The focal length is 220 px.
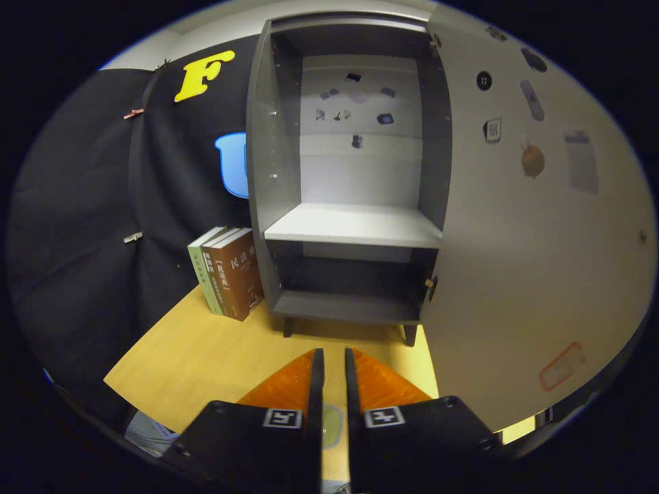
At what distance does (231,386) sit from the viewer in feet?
1.099

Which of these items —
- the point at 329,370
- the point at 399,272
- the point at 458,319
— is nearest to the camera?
the point at 458,319

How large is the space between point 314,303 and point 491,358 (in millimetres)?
364

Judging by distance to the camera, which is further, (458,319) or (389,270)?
(389,270)

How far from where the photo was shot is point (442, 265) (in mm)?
320

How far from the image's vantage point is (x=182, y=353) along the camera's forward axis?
1.314 ft

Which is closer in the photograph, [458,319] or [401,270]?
[458,319]

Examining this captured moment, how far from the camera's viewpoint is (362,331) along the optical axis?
0.499 metres

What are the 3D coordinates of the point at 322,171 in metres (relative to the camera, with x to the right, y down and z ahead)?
(-0.021, -0.238, 0.584)

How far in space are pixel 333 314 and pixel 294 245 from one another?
0.248 m

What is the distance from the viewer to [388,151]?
20.86 inches

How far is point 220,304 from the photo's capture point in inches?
20.74

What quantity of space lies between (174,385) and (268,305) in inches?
12.68

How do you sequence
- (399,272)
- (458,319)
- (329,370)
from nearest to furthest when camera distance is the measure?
1. (458,319)
2. (329,370)
3. (399,272)

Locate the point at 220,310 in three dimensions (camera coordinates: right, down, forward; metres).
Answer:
(-0.295, 0.193, 0.535)

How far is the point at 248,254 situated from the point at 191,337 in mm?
299

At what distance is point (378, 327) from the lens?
50.8 cm

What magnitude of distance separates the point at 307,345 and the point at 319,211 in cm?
35.8

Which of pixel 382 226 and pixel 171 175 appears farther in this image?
pixel 171 175

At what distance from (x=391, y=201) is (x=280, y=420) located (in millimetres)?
605

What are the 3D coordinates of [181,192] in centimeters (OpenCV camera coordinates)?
(-57.4, -24.9, 71.6)

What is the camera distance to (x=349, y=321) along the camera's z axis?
1.354 ft

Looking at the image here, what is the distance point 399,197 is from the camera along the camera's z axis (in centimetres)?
58.2
